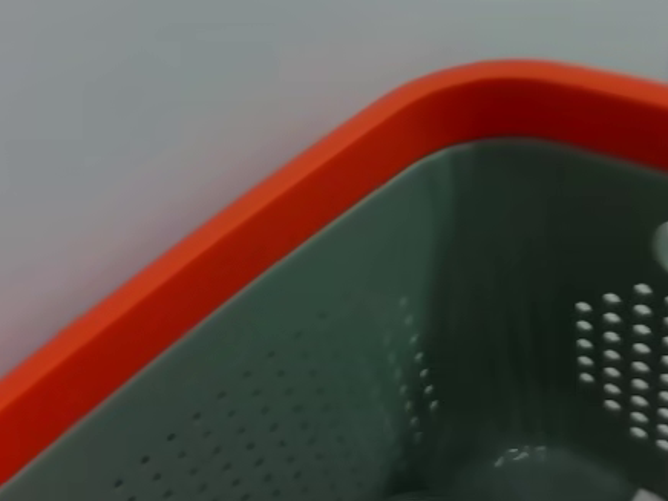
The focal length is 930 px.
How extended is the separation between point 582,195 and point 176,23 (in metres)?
0.130

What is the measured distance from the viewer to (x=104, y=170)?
0.255 metres

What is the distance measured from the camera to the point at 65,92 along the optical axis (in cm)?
23.6

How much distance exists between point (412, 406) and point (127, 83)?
17.3 cm

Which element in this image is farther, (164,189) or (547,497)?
(547,497)

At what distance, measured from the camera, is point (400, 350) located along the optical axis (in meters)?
0.335

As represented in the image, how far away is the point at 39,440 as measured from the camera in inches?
9.71

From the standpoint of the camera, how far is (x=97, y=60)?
23.8 cm

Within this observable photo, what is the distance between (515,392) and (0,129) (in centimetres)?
22.9

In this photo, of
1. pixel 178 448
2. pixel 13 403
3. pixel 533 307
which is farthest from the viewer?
pixel 533 307

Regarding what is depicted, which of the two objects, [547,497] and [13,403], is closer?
[13,403]

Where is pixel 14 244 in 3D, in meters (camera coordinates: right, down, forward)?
(-0.086, -0.002, 0.247)

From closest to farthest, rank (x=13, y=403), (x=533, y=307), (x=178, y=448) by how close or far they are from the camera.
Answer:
(x=13, y=403) → (x=178, y=448) → (x=533, y=307)

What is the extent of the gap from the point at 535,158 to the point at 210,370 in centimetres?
11.6

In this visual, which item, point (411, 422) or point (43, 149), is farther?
point (411, 422)

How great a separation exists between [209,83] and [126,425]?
0.101 m

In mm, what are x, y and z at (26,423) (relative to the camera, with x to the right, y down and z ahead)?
(-80, 45, 242)

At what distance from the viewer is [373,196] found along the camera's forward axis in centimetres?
28.7

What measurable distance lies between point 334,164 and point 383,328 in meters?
0.074

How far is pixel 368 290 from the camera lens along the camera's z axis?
307mm

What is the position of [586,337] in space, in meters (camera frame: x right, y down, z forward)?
(0.086, 0.030, 0.332)

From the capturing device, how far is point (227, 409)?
28.9 centimetres

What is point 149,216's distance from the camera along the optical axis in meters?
0.272
